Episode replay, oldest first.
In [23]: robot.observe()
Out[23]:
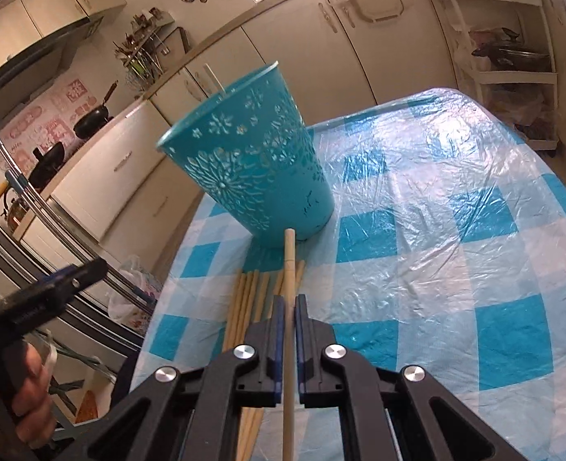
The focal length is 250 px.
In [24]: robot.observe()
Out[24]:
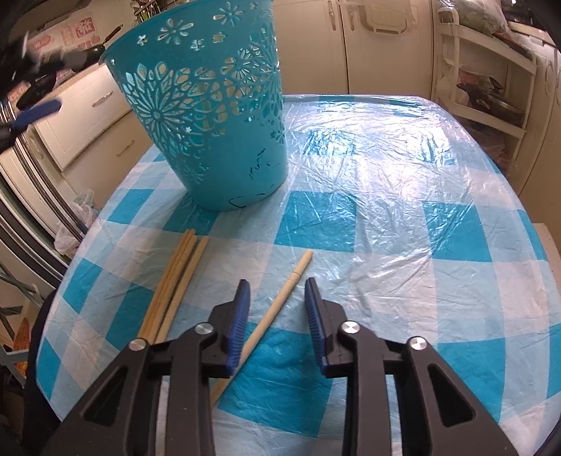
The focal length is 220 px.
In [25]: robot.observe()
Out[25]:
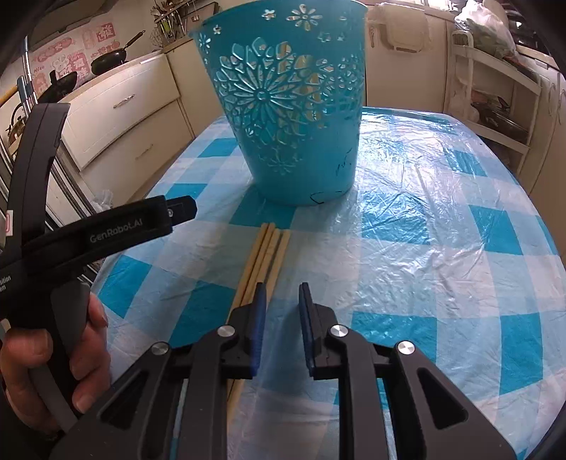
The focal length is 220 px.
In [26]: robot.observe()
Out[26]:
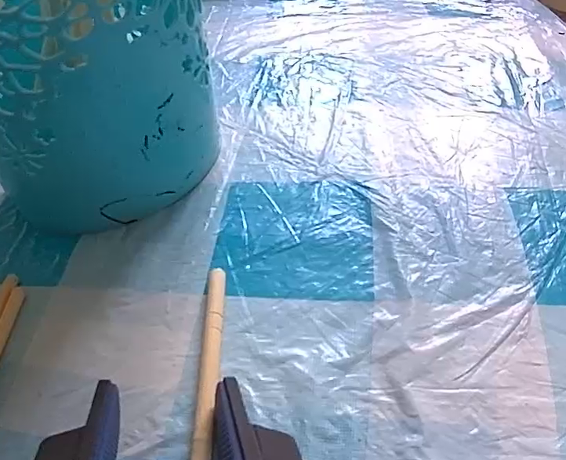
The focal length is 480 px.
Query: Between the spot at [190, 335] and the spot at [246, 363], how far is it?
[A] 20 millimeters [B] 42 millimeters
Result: [A] 20 millimeters
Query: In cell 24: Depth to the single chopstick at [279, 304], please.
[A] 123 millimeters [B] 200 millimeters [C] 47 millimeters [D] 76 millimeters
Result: [A] 123 millimeters
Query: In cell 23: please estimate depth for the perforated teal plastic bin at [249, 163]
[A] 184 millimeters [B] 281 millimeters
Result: [A] 184 millimeters
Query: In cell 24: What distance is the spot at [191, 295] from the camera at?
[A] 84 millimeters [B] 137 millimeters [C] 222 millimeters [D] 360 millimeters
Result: [B] 137 millimeters
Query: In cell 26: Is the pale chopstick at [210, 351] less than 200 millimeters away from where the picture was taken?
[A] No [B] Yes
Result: [B] Yes
